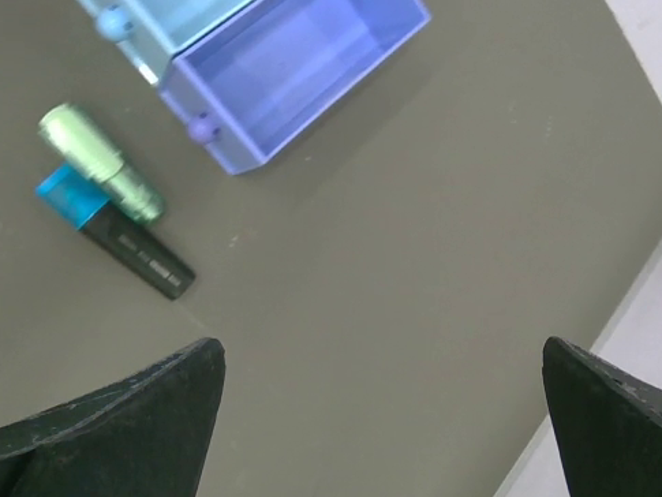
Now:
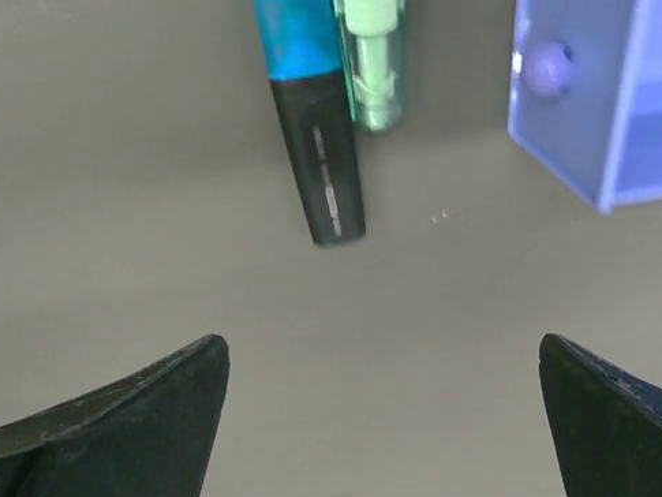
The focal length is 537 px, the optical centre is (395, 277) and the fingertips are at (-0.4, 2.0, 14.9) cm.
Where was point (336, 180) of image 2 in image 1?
[154, 256]
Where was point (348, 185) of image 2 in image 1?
[162, 254]
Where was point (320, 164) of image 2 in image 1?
[137, 253]
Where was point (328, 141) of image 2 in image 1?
[133, 238]
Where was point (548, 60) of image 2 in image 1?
[198, 125]
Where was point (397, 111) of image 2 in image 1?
[159, 200]
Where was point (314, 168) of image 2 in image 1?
[135, 257]
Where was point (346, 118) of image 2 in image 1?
[132, 222]
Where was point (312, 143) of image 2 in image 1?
[123, 245]
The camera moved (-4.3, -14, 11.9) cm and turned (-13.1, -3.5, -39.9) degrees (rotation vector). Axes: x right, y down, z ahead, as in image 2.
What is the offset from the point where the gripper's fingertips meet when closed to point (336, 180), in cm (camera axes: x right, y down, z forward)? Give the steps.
Match in image 1: (154, 256)
Lens distortion: small
Without the rotation = (154, 256) rotated by (13.1, 3.5, 39.9) degrees = (290, -7)
Disparity in y = -7 - 180 = -187 px
Pixels from centre = -7 - 277 = -284 px
Depth = (focal length * move down - pixels from centre * move ahead) / disparity = (537 * (-14) - (-284) * 11.9) / (-187) = (-7518 - (-3379.6)) / (-187) = -4138.4 / (-187) = 22.1 cm
Right of the camera = (x - centre x) * depth / focal length = (336 - 395) * 22.1 / 537 = -2.4 cm
Down from the camera = (y - centre y) * depth / focal length = (180 - 277) * 22.1 / 537 = -4.0 cm
From the fingertips = (right, down, depth) - fingertips = (-2.4, -4.0, 22.1) - (-0.4, 2.0, 14.9) = (-2.0, -6.0, 7.2) cm
Between the fingers? no
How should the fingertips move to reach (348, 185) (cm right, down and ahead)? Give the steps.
Match in image 1: (162, 254)
Lens distortion: small
Without the rotation = (162, 254) rotated by (13.1, 3.5, 39.9) degrees = (297, -3)
Disparity in y = -3 - 185 = -188 px
Pixels from centre = -3 - 277 = -280 px
Depth = (focal length * move down - pixels from centre * move ahead) / disparity = (537 * (-14) - (-280) * 11.9) / (-188) = (-7518 - (-3332)) / (-188) = -4186 / (-188) = 22.3 cm
Right of the camera = (x - centre x) * depth / focal length = (348 - 395) * 22.3 / 537 = -2.0 cm
Down from the camera = (y - centre y) * depth / focal length = (185 - 277) * 22.3 / 537 = -3.8 cm
From the fingertips = (right, down, depth) - fingertips = (-2.0, -3.8, 22.3) - (-0.4, 2.0, 14.9) = (-1.6, -5.8, 7.4) cm
Between the fingers? no
